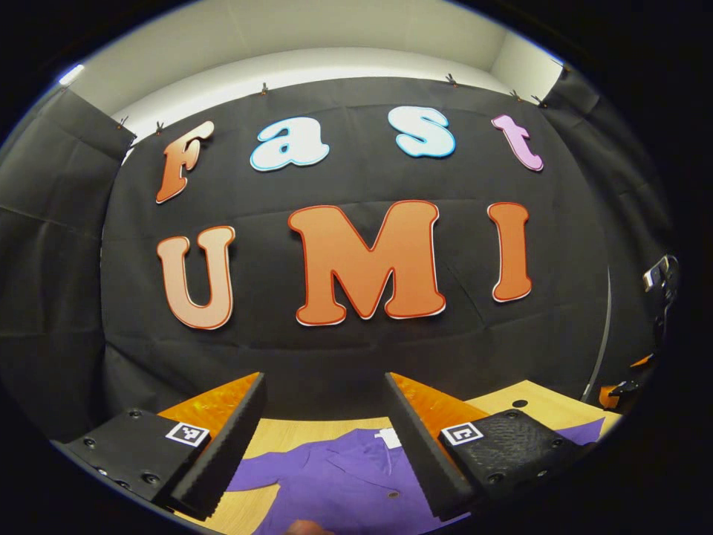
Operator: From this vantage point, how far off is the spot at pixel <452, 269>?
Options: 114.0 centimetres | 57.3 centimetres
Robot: 57.3 centimetres
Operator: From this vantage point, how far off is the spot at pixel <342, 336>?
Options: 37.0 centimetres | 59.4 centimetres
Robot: 59.4 centimetres
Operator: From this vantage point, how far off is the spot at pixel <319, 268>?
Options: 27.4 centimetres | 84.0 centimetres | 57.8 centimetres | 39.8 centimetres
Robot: 57.8 centimetres
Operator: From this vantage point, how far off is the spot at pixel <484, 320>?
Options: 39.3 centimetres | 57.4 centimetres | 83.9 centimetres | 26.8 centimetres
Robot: 57.4 centimetres
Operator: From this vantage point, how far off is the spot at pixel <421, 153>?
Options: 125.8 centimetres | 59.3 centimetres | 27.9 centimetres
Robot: 59.3 centimetres
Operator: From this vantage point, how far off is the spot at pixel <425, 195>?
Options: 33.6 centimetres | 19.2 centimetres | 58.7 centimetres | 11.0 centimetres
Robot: 58.7 centimetres
